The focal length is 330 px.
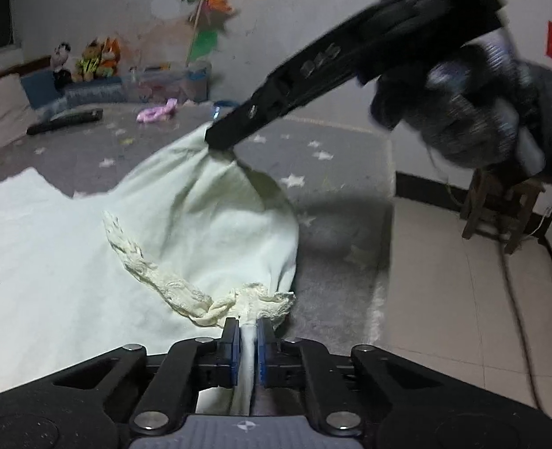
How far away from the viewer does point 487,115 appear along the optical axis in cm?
15.3

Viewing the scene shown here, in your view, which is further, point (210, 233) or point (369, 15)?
point (210, 233)

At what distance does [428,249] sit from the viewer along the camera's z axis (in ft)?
4.304

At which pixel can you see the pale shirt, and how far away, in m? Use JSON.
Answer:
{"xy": [25, 253], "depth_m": 0.212}

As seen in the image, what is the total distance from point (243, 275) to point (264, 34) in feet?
5.162

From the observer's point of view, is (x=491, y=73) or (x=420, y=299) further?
(x=420, y=299)

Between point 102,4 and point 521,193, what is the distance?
102.29 inches

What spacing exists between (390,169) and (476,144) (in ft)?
0.736

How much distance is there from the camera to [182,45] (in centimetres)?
158.0

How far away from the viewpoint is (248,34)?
1.453 metres

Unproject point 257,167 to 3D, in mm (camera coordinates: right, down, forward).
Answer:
(-20, -64, 364)

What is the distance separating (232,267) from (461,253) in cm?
139.7

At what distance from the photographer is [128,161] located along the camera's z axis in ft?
1.232

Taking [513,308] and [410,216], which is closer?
[513,308]

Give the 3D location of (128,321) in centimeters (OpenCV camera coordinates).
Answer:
(-8.3, 5.4, 16.8)

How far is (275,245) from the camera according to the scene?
0.204 m

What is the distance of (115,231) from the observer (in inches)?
7.83

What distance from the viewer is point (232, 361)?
9.8 centimetres
